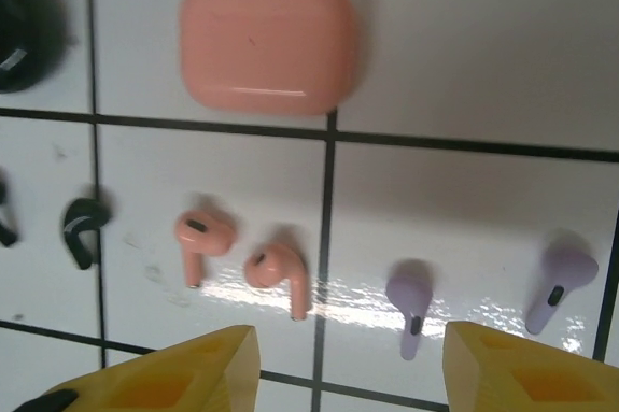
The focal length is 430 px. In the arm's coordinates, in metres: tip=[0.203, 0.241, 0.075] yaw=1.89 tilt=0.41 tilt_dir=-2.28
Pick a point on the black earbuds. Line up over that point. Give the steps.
Black earbuds: at (83, 229)
Going straight down, the gripper lands at: (387, 260)
Offset right in the image: about -0.124 m
Offset up in the image: about 0.011 m
Image right, in the arm's axes = (cos(yaw), sin(yaw)) = (cos(1.89), sin(1.89)) = (-0.314, 0.949)
Image up, in the arm's axes = (-sin(yaw), cos(yaw)) = (-0.949, -0.314)
Move = offset right * image right + offset up * image up = -0.124 * (-0.314, 0.949) + 0.011 * (-0.949, -0.314) = (0.028, -0.121) m
Target = tip + move = (0.203, 0.241) + (0.028, -0.121) = (0.231, 0.120) m
Length of the move = sqrt(0.028^2 + (-0.121)^2) = 0.124 m
Lined up already (within 0.02 m)? 0.124 >= 0.02, so no
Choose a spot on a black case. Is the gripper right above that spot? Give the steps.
Black case: at (18, 28)
Going straight down, the gripper lands at: (387, 260)
Offset right in the image: about -0.137 m
Offset up in the image: about 0.091 m
Image right, in the arm's axes = (cos(yaw), sin(yaw)) = (cos(1.89), sin(1.89)) = (-0.314, 0.949)
Image up, in the arm's axes = (-sin(yaw), cos(yaw)) = (-0.949, -0.314)
Move = offset right * image right + offset up * image up = -0.137 * (-0.314, 0.949) + 0.091 * (-0.949, -0.314) = (-0.043, -0.159) m
Target = tip + move = (0.203, 0.241) + (-0.043, -0.159) = (0.160, 0.082) m
Length of the move = sqrt((-0.043)^2 + (-0.159)^2) = 0.165 m
Lined up (within 0.02 m)? 0.165 >= 0.02, so no
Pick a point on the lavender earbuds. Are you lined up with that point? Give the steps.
Lavender earbuds: at (409, 297)
Going straight down, the gripper lands at: (387, 260)
Offset right in the image: about 0.007 m
Offset up in the image: about -0.013 m
Image right, in the arm's axes = (cos(yaw), sin(yaw)) = (cos(1.89), sin(1.89)) = (-0.314, 0.949)
Image up, in the arm's axes = (-sin(yaw), cos(yaw)) = (-0.949, -0.314)
Move = offset right * image right + offset up * image up = 0.007 * (-0.314, 0.949) + (-0.013) * (-0.949, -0.314) = (0.010, 0.011) m
Target = tip + move = (0.203, 0.241) + (0.010, 0.011) = (0.213, 0.252) m
Length of the move = sqrt(0.010^2 + 0.011^2) = 0.015 m
Lined up (within 0.02 m)? 0.015 < 0.02, so yes
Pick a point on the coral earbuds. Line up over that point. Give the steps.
Coral earbuds: at (201, 243)
Going straight down, the gripper lands at: (387, 260)
Offset right in the image: about -0.069 m
Offset up in the image: about 0.007 m
Image right, in the arm's axes = (cos(yaw), sin(yaw)) = (cos(1.89), sin(1.89)) = (-0.314, 0.949)
Image up, in the arm's axes = (-sin(yaw), cos(yaw)) = (-0.949, -0.314)
Move = offset right * image right + offset up * image up = -0.069 * (-0.314, 0.949) + 0.007 * (-0.949, -0.314) = (0.015, -0.068) m
Target = tip + move = (0.203, 0.241) + (0.015, -0.068) = (0.218, 0.173) m
Length of the move = sqrt(0.015^2 + (-0.068)^2) = 0.070 m
Lined up already (within 0.02 m)? 0.070 >= 0.02, so no
